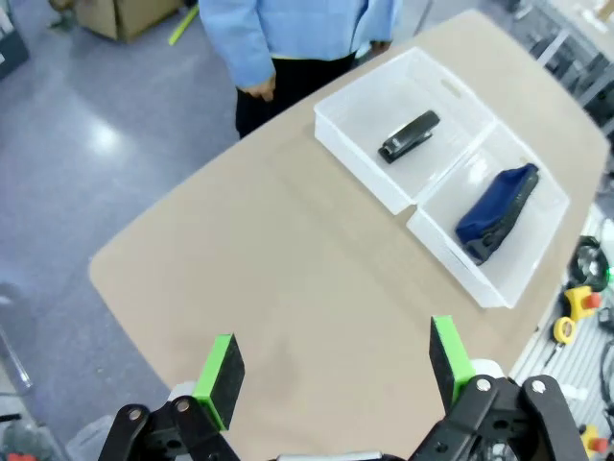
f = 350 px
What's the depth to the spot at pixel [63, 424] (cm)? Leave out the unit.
105.2
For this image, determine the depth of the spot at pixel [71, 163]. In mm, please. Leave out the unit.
1440
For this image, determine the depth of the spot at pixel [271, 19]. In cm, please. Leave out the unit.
59.9
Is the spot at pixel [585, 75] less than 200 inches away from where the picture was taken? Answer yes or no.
yes
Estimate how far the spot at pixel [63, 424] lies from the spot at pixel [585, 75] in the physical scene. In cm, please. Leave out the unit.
430.0
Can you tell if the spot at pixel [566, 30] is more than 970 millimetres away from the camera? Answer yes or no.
yes
